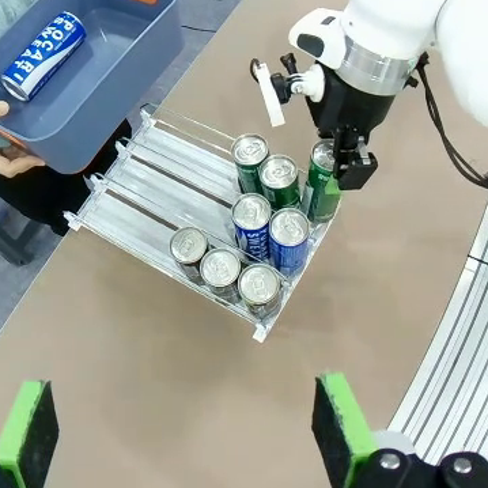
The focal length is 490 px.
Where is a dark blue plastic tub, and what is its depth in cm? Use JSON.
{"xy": [139, 42], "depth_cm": 57.9}
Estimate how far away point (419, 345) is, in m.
0.65
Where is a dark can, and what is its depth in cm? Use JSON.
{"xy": [279, 171], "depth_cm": 63.2}
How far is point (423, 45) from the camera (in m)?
0.39
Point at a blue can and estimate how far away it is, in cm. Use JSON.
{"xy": [61, 38], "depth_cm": 64.9}
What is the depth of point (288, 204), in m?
0.67
